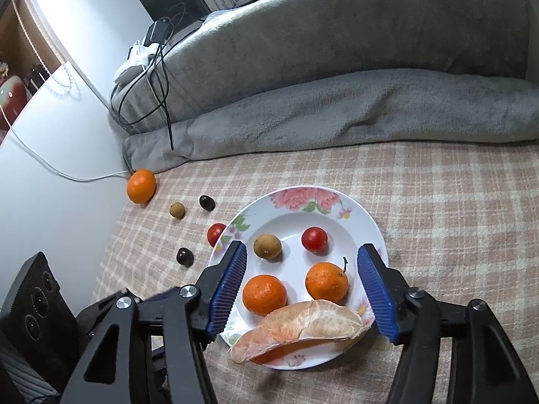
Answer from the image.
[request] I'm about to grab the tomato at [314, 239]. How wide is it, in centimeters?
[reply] 2.4
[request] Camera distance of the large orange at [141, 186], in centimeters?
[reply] 38.6
